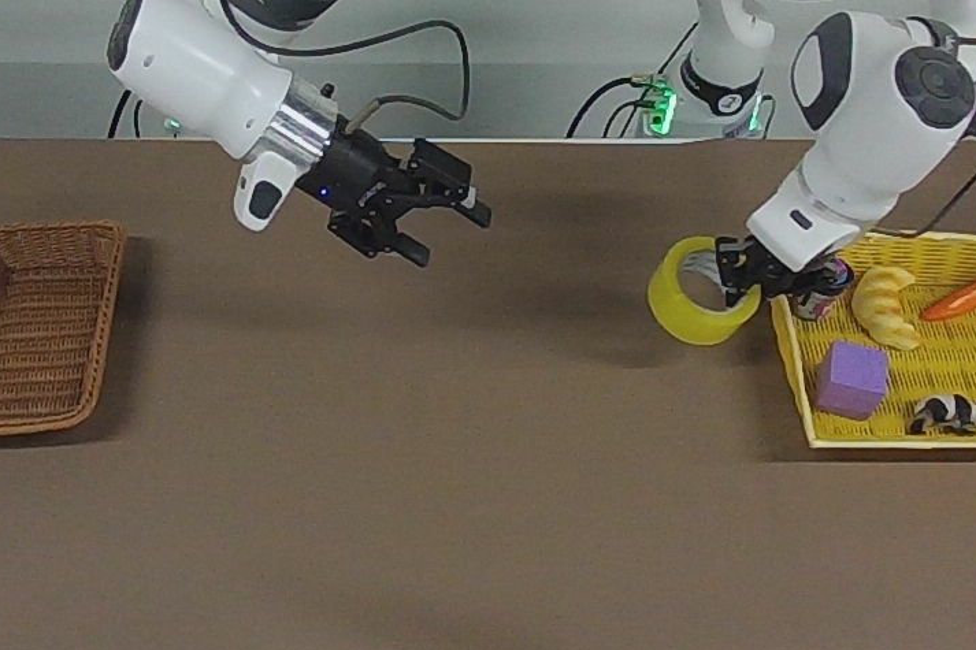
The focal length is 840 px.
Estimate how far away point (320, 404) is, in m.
0.989
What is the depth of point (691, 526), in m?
0.903
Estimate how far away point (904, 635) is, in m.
0.838
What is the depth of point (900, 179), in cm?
68.3
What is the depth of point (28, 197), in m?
1.170
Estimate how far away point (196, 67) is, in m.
0.637
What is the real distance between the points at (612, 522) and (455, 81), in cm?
129.6
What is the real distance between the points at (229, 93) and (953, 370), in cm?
89.6
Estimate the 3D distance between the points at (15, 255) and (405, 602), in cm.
66.3
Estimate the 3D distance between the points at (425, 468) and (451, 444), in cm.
4.2
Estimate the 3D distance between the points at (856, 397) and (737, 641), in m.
0.301
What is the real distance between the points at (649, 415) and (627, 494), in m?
0.107
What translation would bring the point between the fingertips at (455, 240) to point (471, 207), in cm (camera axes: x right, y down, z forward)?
1.4, -2.6, -5.2
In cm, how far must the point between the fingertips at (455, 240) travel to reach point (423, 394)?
25.5
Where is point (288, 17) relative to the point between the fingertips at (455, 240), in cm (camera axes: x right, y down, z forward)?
-13.4, -16.9, -13.8
